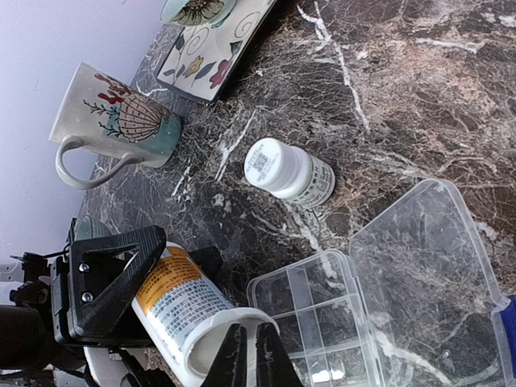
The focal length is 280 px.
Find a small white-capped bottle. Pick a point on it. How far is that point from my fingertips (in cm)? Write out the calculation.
Where the fingertips would meet: at (251, 334), depth ~ 9.4 cm
Small white-capped bottle: at (278, 168), depth ~ 12.8 cm
Forward = object depth - fingertip depth = 12.8 - 9.4 = 3.4 cm
Right of the fingertips ~ 1.3 cm
Down from the fingertips ~ -6.4 cm
Total distance = sqrt(forward**2 + right**2 + down**2) = sqrt(3.4**2 + 1.3**2 + (-6.4)**2) = 7.4 cm
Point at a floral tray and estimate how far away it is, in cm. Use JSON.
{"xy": [206, 52], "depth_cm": 30.9}
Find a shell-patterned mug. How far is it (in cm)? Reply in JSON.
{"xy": [105, 117], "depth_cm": 24.1}
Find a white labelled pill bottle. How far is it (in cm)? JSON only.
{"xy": [187, 316], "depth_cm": 12.3}
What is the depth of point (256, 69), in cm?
24.3
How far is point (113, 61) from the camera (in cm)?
55.2
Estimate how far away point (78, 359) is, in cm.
18.0
